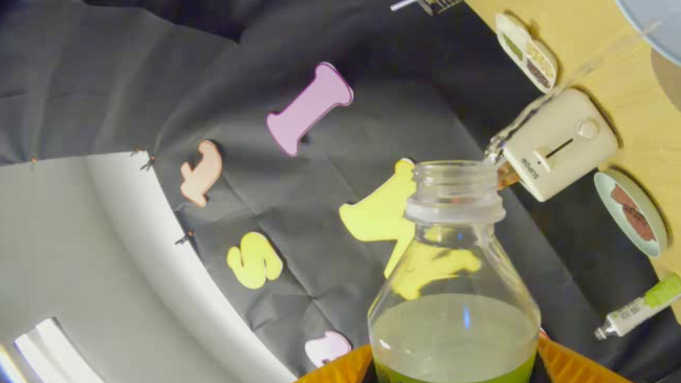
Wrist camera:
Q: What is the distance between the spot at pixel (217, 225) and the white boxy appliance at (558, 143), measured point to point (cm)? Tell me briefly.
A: Roughly 115.2cm in a straight line.
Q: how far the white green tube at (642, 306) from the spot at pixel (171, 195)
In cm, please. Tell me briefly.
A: ~169.5cm
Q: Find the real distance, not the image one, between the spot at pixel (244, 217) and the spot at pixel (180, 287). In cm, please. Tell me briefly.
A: It comes to 66.3cm.
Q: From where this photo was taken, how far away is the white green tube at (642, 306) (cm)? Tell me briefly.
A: Depth: 39.6cm.
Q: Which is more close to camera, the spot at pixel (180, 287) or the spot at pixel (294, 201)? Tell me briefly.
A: That's the spot at pixel (294, 201).
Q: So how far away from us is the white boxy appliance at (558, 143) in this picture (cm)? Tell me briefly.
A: That's 38.5cm.
